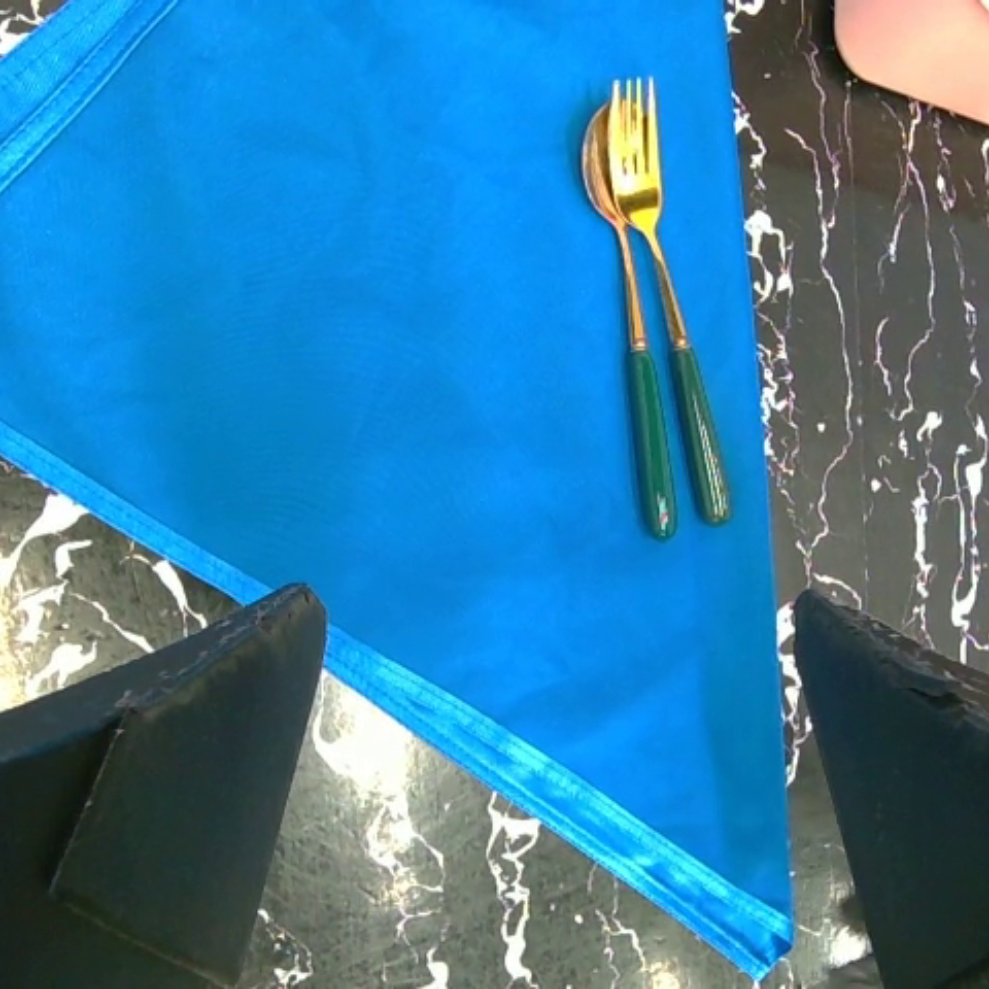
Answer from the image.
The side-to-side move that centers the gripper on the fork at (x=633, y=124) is 25 millimeters right.
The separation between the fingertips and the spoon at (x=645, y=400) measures 211 millimeters.
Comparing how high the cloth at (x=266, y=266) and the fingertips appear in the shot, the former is higher.
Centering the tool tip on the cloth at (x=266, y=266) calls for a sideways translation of 107 millimeters left.
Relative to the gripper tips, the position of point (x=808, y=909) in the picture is lower.
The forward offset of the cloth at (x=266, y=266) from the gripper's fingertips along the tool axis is 162 millimeters.
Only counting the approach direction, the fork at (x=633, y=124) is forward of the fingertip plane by 255 millimeters.
